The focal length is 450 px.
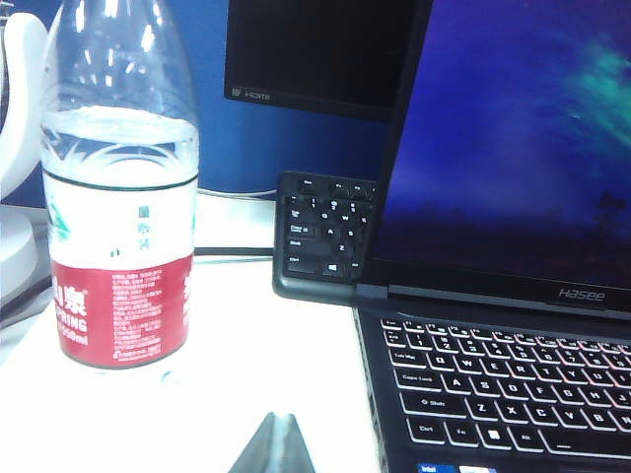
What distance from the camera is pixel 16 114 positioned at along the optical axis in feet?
1.06

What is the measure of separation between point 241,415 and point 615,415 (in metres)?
0.22

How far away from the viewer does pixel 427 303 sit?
13.72 inches

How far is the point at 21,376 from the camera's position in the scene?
24.9 cm

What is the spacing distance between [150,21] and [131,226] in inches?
3.22

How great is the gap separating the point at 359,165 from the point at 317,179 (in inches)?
5.08

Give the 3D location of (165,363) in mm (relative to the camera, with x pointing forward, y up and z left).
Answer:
(226, -63, 80)

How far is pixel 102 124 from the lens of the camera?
0.565 feet

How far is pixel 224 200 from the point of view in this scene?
540 millimetres

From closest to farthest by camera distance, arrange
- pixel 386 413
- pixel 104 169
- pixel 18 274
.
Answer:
pixel 104 169, pixel 386 413, pixel 18 274

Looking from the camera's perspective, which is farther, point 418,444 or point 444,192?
point 444,192

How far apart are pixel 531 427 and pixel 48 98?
0.28 m

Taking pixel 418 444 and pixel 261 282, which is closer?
pixel 418 444

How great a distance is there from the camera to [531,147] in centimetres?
30.2

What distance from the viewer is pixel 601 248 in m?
0.34

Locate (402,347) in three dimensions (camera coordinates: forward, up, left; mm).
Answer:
(295, -72, -52)

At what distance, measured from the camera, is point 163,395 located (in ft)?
0.78

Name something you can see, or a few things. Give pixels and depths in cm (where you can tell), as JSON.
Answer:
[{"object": "water bottle", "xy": [118, 197]}, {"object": "white counter", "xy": [237, 335], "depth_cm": 30.5}, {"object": "separate keyboard", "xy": [320, 232], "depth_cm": 39.5}]
